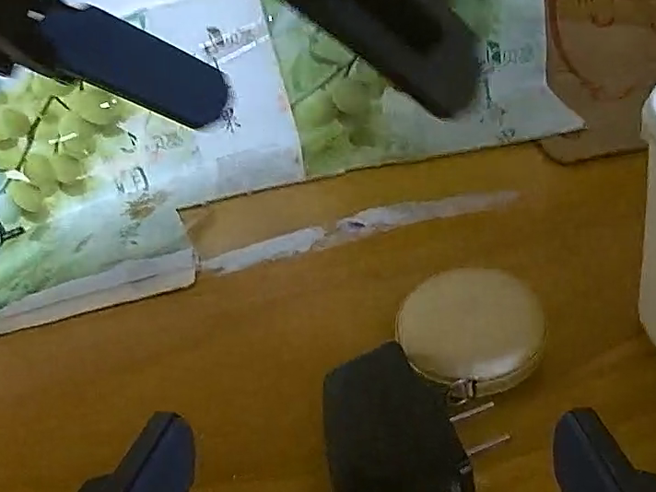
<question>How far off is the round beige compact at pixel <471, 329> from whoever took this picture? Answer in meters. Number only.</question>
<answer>0.187</answer>
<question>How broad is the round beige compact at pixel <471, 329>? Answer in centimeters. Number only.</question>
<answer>5.1</answer>
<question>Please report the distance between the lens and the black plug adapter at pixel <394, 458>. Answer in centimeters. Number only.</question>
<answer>14.7</answer>
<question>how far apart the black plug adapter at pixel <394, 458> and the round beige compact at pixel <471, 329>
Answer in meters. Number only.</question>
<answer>0.057</answer>
